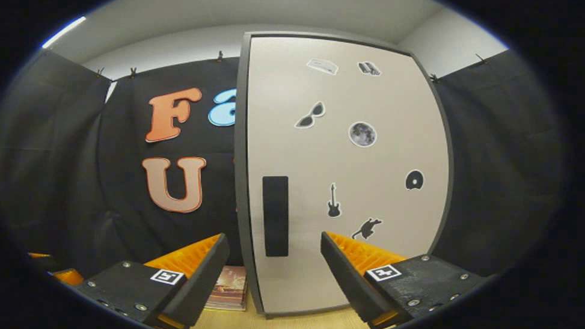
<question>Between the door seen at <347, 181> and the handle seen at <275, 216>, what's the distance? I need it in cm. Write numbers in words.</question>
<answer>twelve centimetres</answer>
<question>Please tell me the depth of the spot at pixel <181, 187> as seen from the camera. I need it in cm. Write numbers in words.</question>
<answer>seventy-three centimetres</answer>
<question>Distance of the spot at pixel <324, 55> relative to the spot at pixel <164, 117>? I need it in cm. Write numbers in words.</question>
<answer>seventy-nine centimetres</answer>
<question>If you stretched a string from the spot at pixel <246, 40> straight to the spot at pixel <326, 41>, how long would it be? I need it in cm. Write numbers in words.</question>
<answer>sixteen centimetres</answer>
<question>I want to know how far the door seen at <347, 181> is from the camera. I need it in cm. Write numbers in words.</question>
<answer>twenty-seven centimetres</answer>
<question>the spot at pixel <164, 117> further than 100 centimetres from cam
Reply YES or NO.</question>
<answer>NO</answer>
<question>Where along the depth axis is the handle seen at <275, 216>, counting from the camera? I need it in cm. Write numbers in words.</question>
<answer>twenty-four centimetres</answer>
